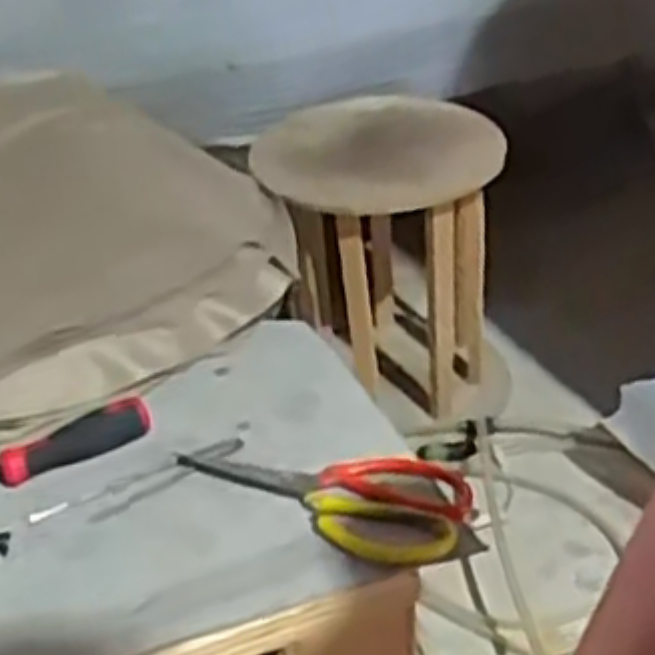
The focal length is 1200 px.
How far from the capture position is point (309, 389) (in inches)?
35.80

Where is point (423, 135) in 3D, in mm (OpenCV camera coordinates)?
(117, -235, 1453)

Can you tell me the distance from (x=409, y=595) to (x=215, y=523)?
13.4 centimetres

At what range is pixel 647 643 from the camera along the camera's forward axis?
15.41 inches

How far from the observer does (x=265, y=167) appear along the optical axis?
1408mm

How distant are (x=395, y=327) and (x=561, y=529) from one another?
432 mm

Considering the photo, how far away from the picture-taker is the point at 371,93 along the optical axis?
1596 mm

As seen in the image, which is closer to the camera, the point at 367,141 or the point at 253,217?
the point at 253,217

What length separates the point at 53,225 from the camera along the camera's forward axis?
1.132 meters

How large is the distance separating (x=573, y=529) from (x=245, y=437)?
0.668m

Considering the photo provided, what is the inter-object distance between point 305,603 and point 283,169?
30.47 inches

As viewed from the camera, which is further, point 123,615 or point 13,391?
point 13,391

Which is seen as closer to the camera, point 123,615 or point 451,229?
point 123,615

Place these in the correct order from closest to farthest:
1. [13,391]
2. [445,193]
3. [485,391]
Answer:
[13,391]
[445,193]
[485,391]

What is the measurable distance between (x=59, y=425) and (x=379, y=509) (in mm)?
247

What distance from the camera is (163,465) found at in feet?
2.704

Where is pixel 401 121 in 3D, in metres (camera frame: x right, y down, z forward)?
(0.093, -0.259, 1.492)

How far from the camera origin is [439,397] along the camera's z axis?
1.557m

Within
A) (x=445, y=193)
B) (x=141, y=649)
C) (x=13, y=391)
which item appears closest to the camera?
(x=141, y=649)

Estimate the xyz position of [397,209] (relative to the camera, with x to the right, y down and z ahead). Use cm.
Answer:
(8.1, -13.7, 138.5)

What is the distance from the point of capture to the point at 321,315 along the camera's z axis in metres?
1.513

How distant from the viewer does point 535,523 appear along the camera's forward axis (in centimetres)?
140.6

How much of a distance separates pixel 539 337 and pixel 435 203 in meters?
0.750
